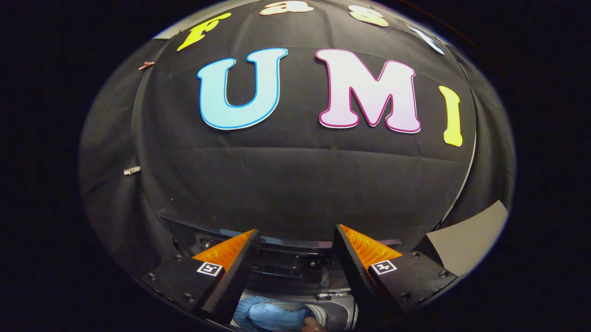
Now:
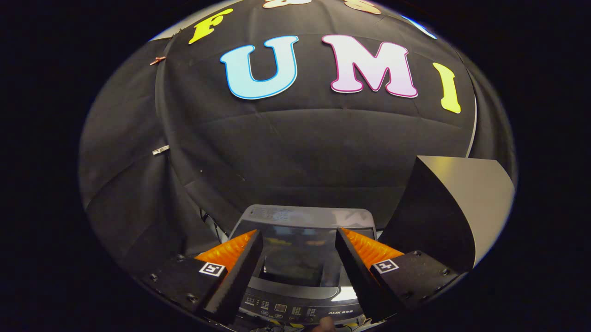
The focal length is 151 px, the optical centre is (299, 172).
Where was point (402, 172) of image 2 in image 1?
[393, 217]
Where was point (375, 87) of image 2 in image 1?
[373, 121]
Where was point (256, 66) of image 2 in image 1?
[232, 85]
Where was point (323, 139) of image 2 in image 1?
[304, 184]
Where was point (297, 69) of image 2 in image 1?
[279, 93]
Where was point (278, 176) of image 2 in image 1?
[250, 220]
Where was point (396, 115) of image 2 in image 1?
[394, 155]
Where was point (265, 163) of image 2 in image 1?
[236, 205]
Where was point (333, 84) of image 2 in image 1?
[322, 115]
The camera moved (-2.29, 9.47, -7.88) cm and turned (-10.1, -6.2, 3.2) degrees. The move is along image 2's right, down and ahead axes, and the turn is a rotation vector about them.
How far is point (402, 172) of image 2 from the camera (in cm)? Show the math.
Match in image 1: (393, 217)
Lens distortion: too large to triangulate
Depth ≈ 54.2 cm
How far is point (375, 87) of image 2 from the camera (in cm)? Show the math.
Match in image 1: (373, 121)
Lens distortion: too large to triangulate
Depth ≈ 39.8 cm
